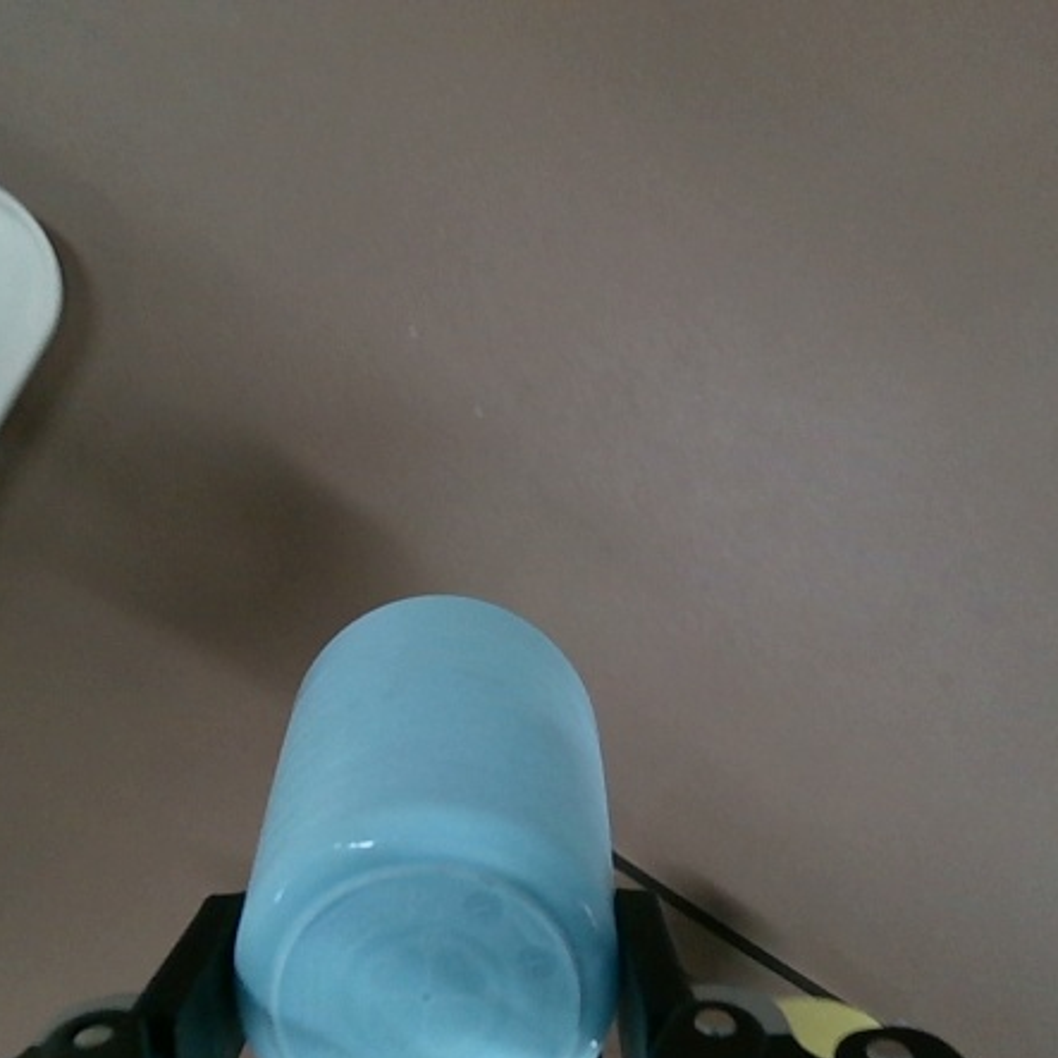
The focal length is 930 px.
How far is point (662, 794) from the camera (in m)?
0.394
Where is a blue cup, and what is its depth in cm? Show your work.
Location: (428, 944)
Edge pixels: (254, 871), (610, 871)
Span in pixels = 610 − 254 = 356 px
True span ≈ 5.3 cm
Depth = focal length × true span / span in pixels = 930 × 5.3 / 356 = 13.8 cm
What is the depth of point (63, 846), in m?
0.382
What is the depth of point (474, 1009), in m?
0.130
